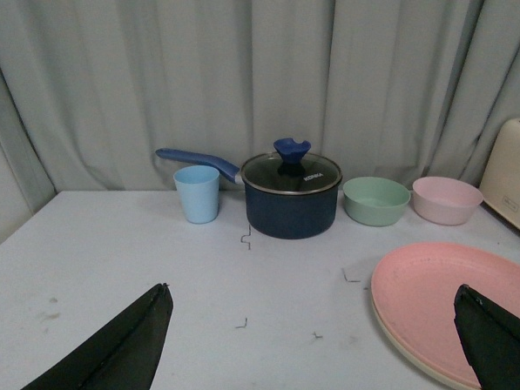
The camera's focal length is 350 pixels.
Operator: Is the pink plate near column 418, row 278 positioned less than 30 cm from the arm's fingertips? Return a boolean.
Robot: false
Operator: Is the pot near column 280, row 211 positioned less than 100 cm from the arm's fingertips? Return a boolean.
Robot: true
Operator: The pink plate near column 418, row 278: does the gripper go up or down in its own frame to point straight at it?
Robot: down
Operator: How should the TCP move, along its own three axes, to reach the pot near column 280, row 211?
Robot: right 0.2 cm, down 19.6 cm, forward 39.1 cm
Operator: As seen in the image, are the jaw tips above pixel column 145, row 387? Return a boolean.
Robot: true
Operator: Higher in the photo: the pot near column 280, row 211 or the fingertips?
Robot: the pot near column 280, row 211
